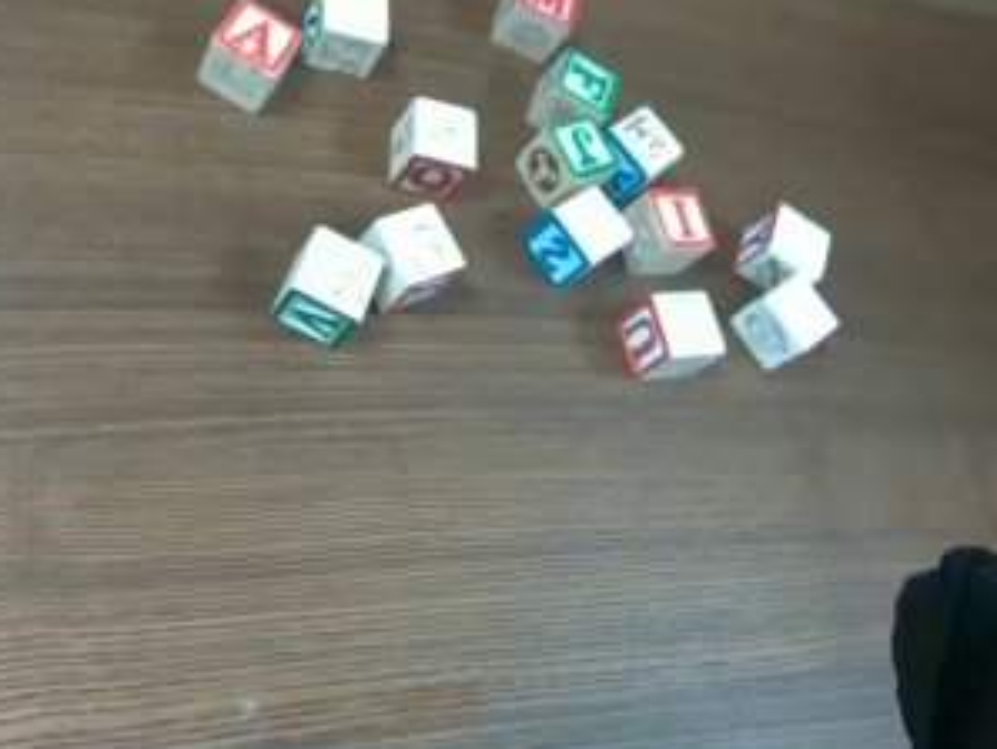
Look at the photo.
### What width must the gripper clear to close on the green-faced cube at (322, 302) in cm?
3.2 cm

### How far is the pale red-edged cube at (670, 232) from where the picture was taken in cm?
48.8 cm

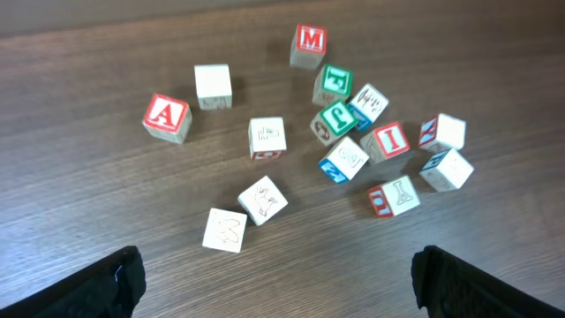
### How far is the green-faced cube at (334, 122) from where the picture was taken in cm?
26.7 cm

